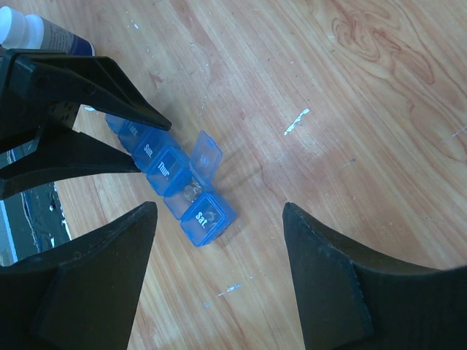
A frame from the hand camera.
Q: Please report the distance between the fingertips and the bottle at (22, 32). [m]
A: 0.287 m
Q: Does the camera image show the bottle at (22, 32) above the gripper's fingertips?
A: Yes
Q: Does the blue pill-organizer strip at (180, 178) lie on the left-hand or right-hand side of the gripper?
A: Left
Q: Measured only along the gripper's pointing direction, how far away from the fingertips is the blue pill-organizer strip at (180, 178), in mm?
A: 72 mm
